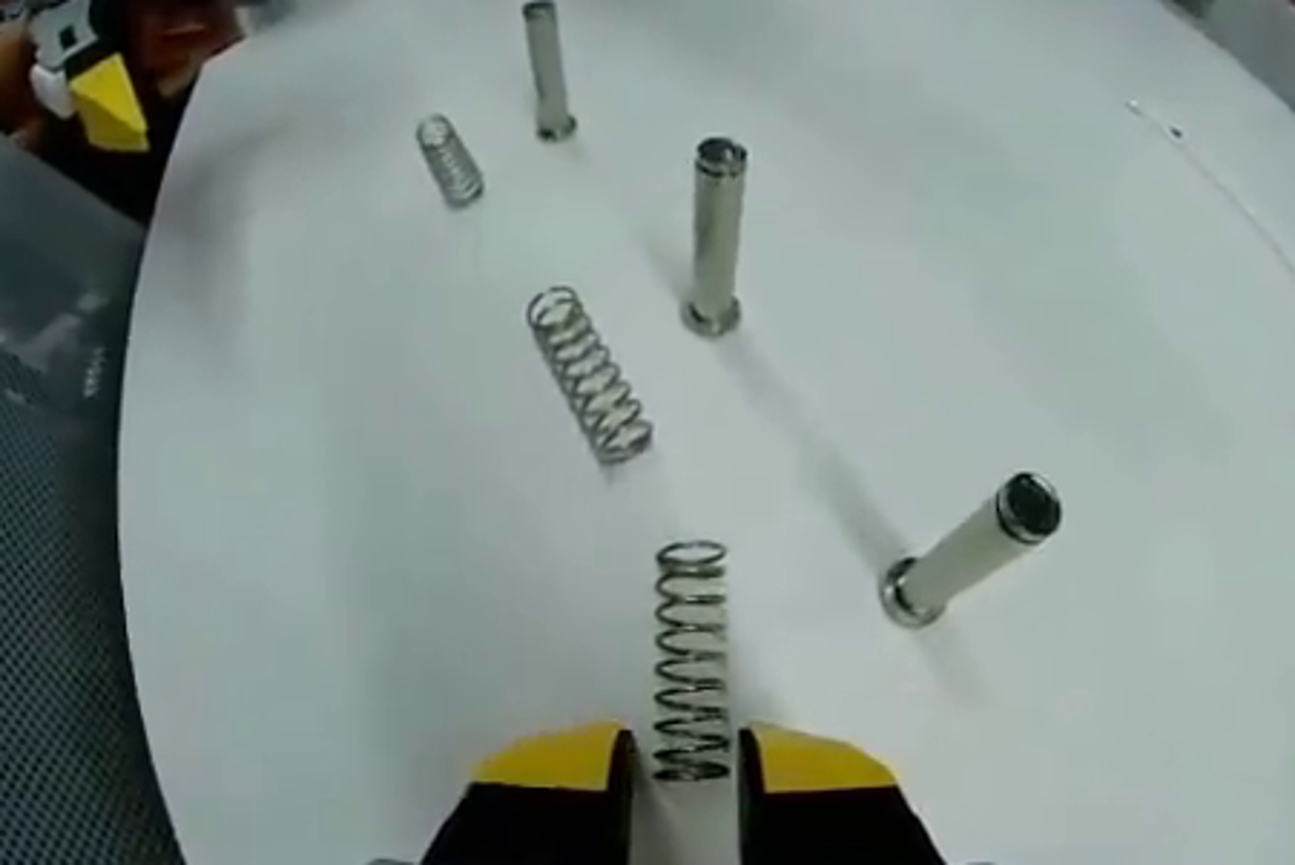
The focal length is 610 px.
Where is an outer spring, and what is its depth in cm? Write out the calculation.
Location: (693, 648)
Opposite edges: (656, 662), (727, 662)
Apparent size = 727 − 656 = 71 px
Real size ≈ 1.6 cm
Depth = focal length × real size ÷ apparent size = 610 × 1.6 ÷ 71 = 13.7 cm
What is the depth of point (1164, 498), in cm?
14.2
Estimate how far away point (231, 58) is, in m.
0.327
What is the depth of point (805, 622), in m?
0.132
